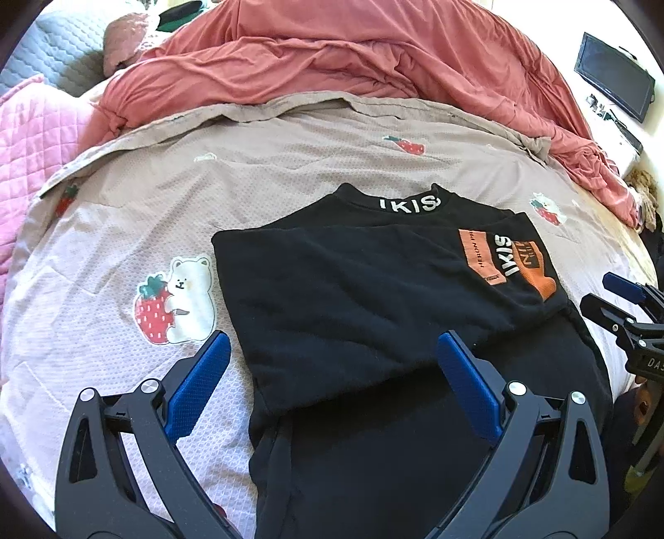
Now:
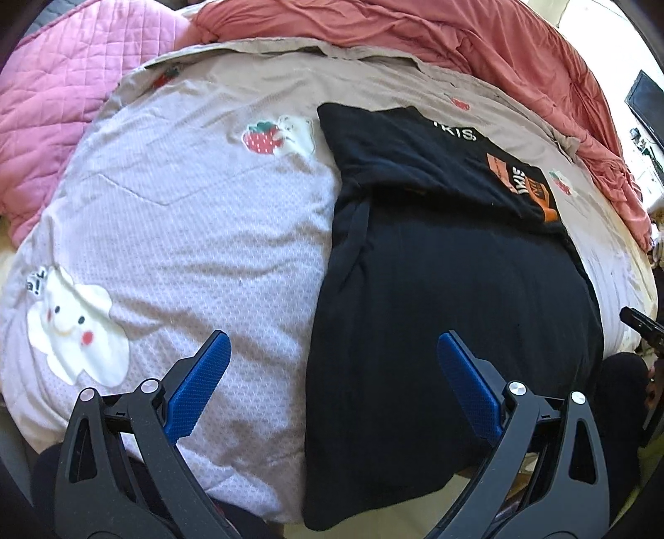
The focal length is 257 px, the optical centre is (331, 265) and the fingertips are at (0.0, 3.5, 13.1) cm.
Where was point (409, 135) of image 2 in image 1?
[339, 266]
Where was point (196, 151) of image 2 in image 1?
[94, 339]
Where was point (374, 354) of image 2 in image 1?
out of view
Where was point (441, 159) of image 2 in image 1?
[393, 294]
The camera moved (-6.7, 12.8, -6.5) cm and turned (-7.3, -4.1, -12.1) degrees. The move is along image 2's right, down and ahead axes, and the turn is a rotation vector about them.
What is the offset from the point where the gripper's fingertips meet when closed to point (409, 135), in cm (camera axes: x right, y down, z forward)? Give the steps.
Same point in image 1: (339, 266)
Lens distortion: too large to triangulate
Depth: about 25.8 cm
Right of the camera: about 9.0 cm
Down from the camera: about -14.8 cm
From the fingertips = (right, down, depth) - fingertips = (9.0, -14.8, 25.8) - (0.0, 3.5, 13.1) = (9.0, -18.3, 12.7) cm
Is that point where the fingertips would close? no
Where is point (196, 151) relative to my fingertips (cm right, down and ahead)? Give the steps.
Same point in image 1: (94, 339)
Lens distortion: too large to triangulate
Depth: about 23.7 cm
Right of the camera: about -14.9 cm
Down from the camera: about -12.6 cm
From the fingertips = (right, down, depth) - fingertips = (-14.9, -12.6, 23.7) - (0.0, 3.5, 13.1) = (-14.9, -16.1, 10.6) cm
Is that point where the fingertips would close? no
